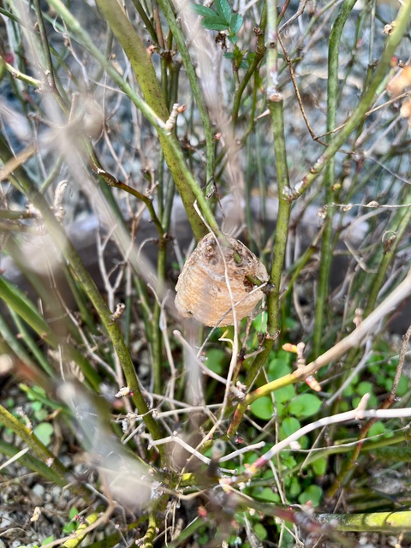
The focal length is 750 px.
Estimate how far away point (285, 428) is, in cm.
31.1
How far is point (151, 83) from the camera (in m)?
0.236
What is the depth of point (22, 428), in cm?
28.4
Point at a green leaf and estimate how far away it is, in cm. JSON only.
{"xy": [305, 405], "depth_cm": 31.4}
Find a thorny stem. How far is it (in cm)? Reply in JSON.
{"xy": [252, 66], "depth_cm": 26.0}
